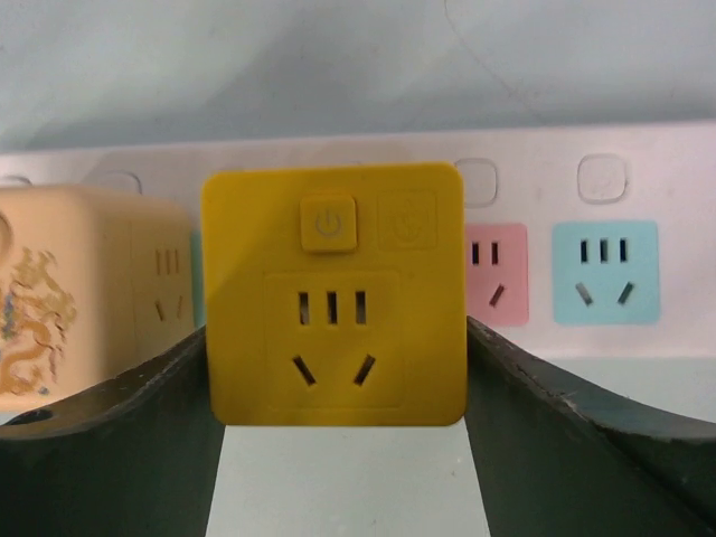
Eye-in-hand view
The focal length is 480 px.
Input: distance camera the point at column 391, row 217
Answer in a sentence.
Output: The point at column 391, row 217 has a depth from the camera of 10.5 centimetres.
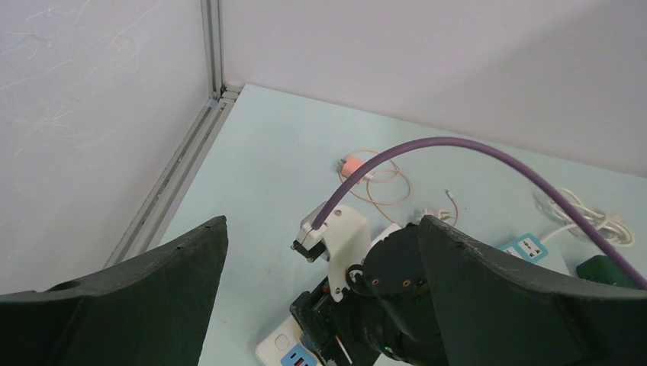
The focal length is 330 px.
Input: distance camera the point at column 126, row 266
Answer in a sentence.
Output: The point at column 126, row 266 has a depth from the camera of 9.0 centimetres.
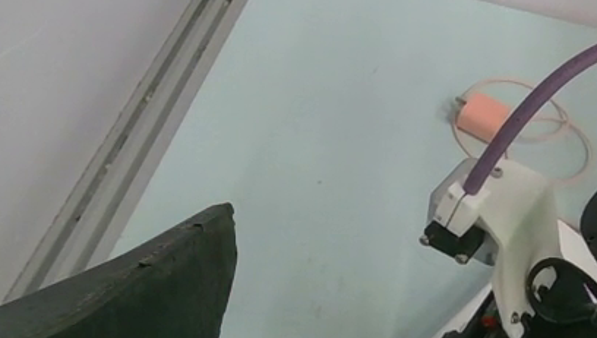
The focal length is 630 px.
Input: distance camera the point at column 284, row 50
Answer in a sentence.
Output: The point at column 284, row 50 has a depth from the camera of 69.9 centimetres.
